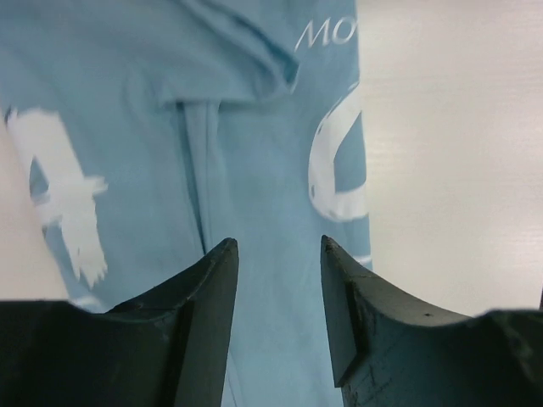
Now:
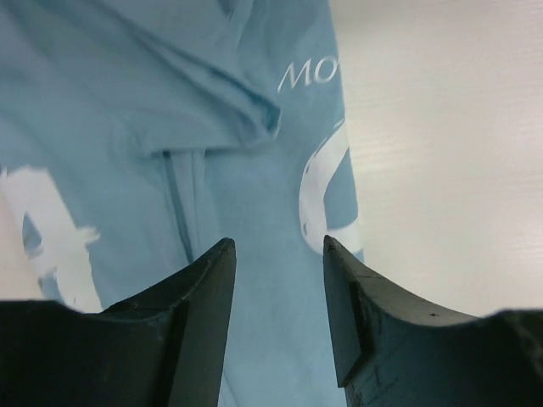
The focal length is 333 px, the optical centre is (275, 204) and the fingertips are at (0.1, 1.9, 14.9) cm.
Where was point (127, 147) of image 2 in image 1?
[141, 95]
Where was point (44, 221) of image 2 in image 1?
[52, 167]
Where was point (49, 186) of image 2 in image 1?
[59, 131]
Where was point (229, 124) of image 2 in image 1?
[246, 76]
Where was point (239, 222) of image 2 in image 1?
[248, 182]
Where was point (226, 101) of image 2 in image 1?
[248, 50]
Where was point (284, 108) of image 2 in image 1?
[302, 64]
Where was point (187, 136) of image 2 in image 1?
[203, 87]
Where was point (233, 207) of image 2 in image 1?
[244, 165]
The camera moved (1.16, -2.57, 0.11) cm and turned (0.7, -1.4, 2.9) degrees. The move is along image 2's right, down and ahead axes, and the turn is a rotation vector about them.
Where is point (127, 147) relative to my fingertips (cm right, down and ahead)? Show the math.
In image 1: (141, 95)
Lens distortion: small
Without the rotation = (141, 95) rotated by (-0.7, 1.4, -2.9) degrees = (146, 107)
Disparity in y = 107 - 147 = -40 px
Pixels from centre = 107 - 204 = -97 px
Depth = (focal length × move down - pixels from centre × move ahead) / disparity = (333 × (-2.57) - (-97) × 0.11) / (-40) = (-855.81 - (-10.67)) / (-40) = -845.14 / (-40) = 21.1 cm
Right of the camera = (x - centre x) × depth / focal length = (127 - 275) × 21.1 / 333 = -9.4 cm
Down from the camera = (y - centre y) × depth / focal length = (147 - 204) × 21.1 / 333 = -3.6 cm
Offset = (right, down, depth) - fingertips = (-9.4, -3.6, 21.1) - (0.1, 1.9, 14.9) = (-9.5, -5.5, 6.2) cm
Would the fingertips close on that exact spot? no
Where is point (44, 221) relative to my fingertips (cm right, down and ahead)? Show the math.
In image 1: (52, 167)
Lens distortion: small
Without the rotation = (52, 167) rotated by (-0.7, 1.4, -2.9) degrees = (62, 183)
Disparity in y = 183 - 221 = -38 px
Pixels from centre = 183 - 204 = -21 px
Depth = (focal length × move down - pixels from centre × move ahead) / disparity = (333 × (-2.57) - (-21) × 0.11) / (-38) = (-855.81 - (-2.31)) / (-38) = -853.5 / (-38) = 22.5 cm
Right of the camera ≈ -15.9 cm
Down from the camera ≈ 1.2 cm
Offset = (right, down, depth) - fingertips = (-15.9, 1.2, 22.5) - (0.1, 1.9, 14.9) = (-16.0, -0.7, 7.6) cm
Would the fingertips close on that exact spot? no
